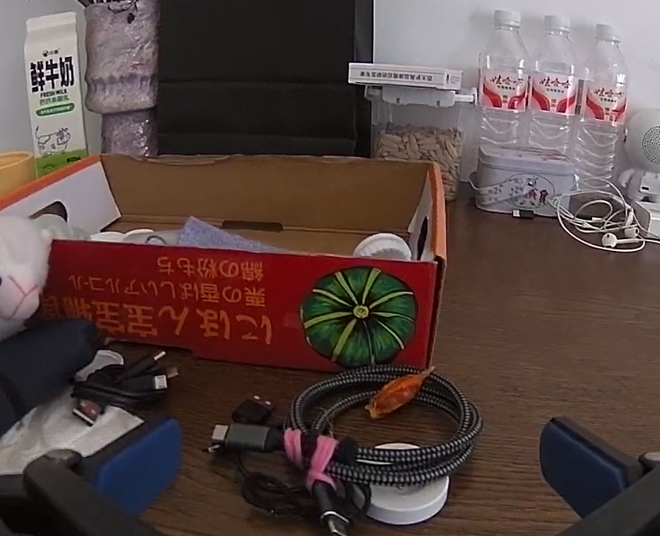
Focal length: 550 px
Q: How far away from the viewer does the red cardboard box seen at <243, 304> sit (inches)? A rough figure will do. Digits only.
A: 11
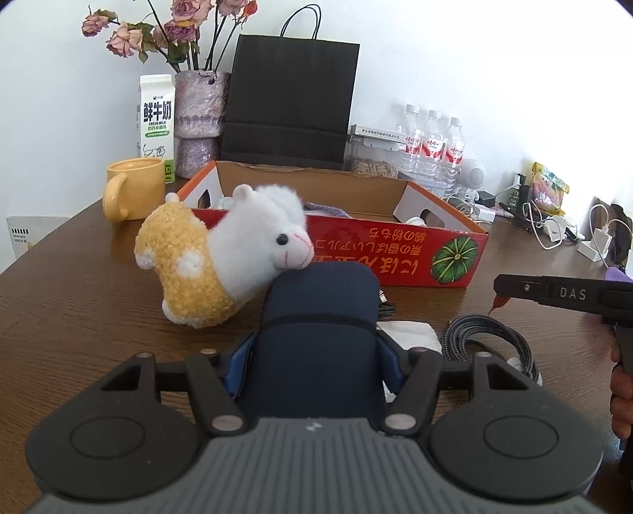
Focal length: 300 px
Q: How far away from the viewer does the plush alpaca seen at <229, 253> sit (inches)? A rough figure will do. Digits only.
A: 7
